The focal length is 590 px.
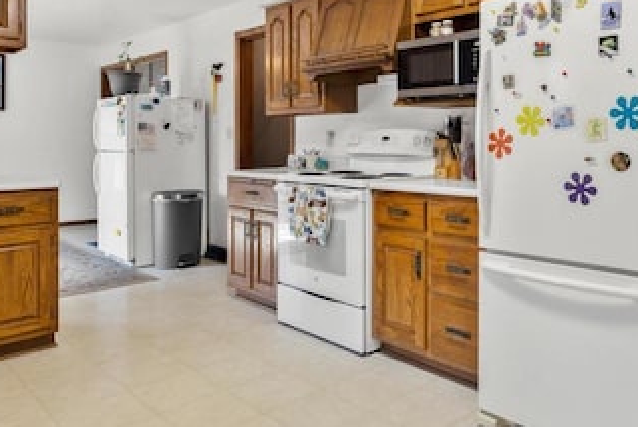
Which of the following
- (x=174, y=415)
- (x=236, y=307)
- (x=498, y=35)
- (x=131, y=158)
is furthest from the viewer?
(x=131, y=158)

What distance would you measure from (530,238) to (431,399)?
0.95m

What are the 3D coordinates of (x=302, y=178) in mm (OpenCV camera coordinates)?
(-79, -212, 3436)

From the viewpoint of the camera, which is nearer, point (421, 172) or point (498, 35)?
point (498, 35)

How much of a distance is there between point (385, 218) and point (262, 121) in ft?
9.12

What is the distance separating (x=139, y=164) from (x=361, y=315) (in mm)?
3149

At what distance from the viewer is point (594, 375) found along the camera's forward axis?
6.33 ft

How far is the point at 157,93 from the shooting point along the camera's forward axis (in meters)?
6.05

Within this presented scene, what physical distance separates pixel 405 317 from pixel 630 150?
4.89 ft

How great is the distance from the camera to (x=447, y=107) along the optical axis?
326cm

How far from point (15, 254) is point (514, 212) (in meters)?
2.58

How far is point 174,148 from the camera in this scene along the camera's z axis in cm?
571

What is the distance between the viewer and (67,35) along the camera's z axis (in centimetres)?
697

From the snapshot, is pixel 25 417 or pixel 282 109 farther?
pixel 282 109

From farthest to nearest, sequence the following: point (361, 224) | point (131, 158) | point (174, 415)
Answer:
1. point (131, 158)
2. point (361, 224)
3. point (174, 415)

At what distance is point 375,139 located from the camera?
370cm

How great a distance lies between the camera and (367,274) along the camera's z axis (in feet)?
10.1

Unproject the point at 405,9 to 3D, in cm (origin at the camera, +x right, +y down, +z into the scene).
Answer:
(48, -113, 313)

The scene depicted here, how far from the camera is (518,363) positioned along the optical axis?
217cm

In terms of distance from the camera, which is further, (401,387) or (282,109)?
(282,109)

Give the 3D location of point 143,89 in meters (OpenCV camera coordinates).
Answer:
(-1.98, -1.45, 7.02)

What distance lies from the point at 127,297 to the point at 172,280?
0.51 metres

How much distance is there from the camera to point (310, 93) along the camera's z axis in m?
3.89
